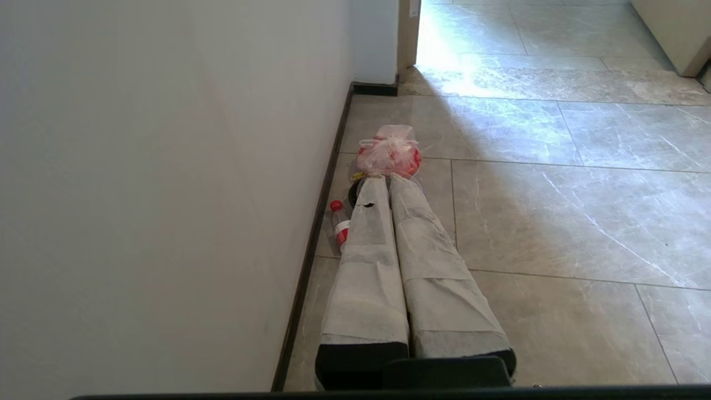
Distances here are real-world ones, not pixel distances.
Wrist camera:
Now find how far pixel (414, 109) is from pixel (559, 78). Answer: approximately 2.1 ft
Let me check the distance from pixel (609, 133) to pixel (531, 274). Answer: approximately 2.3 ft
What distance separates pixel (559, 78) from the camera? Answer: approximately 4.9 ft
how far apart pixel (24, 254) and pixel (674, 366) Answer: approximately 3.3 ft
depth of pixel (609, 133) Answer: approximately 4.0 ft
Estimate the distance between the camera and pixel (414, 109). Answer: approximately 4.5 ft
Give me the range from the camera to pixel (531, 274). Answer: approximately 2.9 ft
